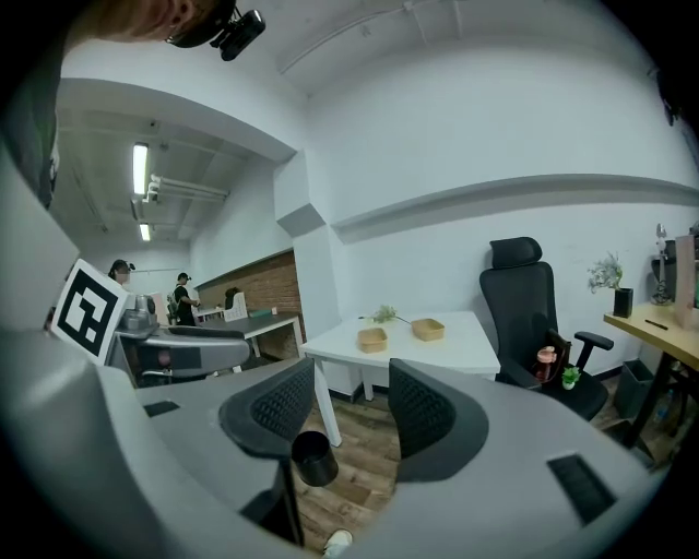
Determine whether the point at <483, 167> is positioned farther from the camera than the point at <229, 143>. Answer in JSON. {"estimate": false}
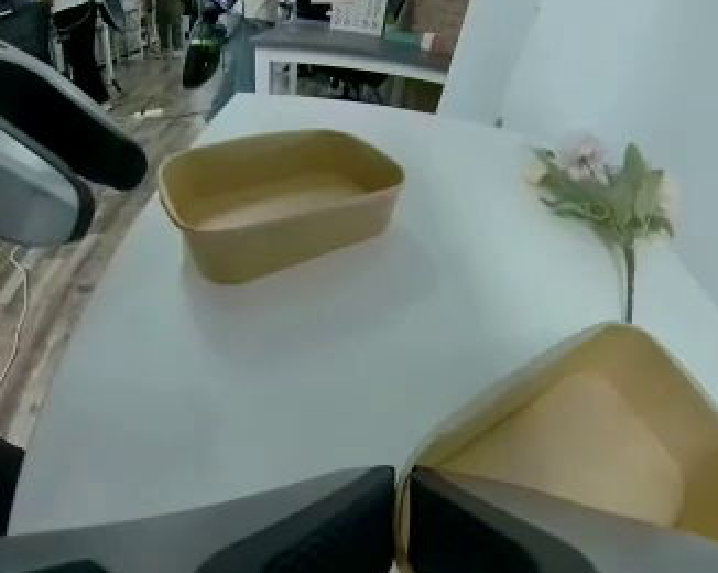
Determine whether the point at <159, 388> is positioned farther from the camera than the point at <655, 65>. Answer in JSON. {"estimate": false}
